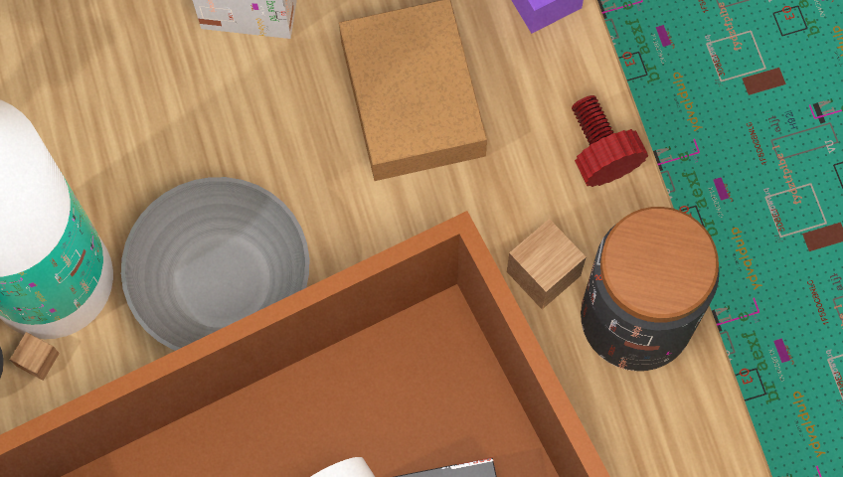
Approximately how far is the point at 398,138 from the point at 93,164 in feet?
0.722

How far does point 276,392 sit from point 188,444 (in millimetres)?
69

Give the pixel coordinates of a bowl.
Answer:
(211, 258)

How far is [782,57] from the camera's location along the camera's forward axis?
2.031 metres

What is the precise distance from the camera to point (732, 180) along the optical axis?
1.987m

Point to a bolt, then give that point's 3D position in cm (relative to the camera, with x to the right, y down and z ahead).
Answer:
[605,146], at (12.6, -6.3, 122.5)

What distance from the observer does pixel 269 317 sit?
1116mm

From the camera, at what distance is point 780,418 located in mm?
1907

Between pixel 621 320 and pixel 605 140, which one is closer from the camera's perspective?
pixel 621 320

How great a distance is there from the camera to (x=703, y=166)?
6.536 ft

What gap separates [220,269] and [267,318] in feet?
0.462

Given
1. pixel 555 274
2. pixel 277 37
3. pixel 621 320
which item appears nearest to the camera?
pixel 621 320

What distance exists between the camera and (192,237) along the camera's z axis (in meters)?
1.250

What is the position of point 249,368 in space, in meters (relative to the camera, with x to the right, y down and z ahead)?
(-0.114, 0.086, 1.183)

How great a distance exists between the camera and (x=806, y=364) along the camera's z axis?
6.314ft

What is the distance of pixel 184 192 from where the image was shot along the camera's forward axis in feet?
4.034

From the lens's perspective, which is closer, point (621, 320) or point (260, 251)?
point (621, 320)

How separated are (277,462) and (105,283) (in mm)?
171

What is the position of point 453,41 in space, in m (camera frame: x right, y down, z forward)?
(0.023, -0.139, 1.262)
